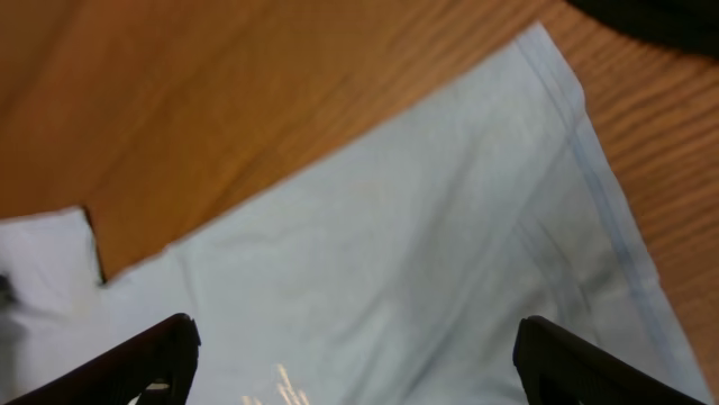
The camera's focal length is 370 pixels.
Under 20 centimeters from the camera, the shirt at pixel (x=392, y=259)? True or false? False
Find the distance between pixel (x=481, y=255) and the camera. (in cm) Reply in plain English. Pixel (x=481, y=255) sits 23.0 centimeters from the camera.
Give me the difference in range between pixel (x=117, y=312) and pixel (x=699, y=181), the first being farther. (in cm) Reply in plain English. Along the optical axis, pixel (x=117, y=312) is offset behind pixel (x=699, y=181) by 17.2 centimeters.
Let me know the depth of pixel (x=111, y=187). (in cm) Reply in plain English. In this image, the depth of pixel (x=111, y=187) is roughly 35.7 centimeters.
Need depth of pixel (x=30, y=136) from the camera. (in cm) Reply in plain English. In this image, the depth of pixel (x=30, y=136) is roughly 40.4 centimeters.
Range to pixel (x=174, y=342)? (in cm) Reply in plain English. Pixel (x=174, y=342) sits 8.3 centimeters from the camera.
